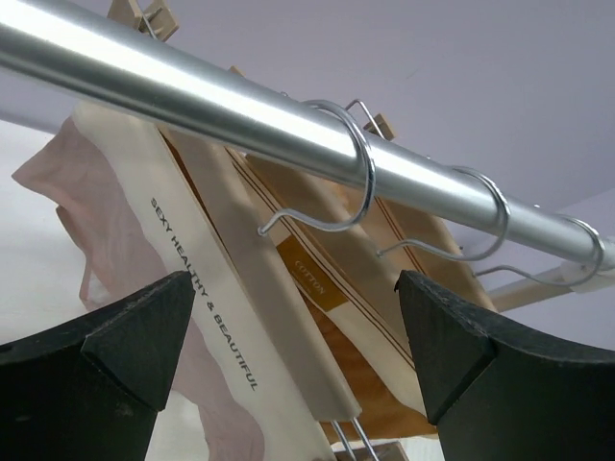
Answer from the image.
- Looking at this frame, how far are the fingertips from the bar located at <59, 43>? Measure in inches.
- 4.0 inches.
- Distance from the end of the fingers to the pink fabric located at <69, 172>, please. Measure in inches.
- 9.3 inches.
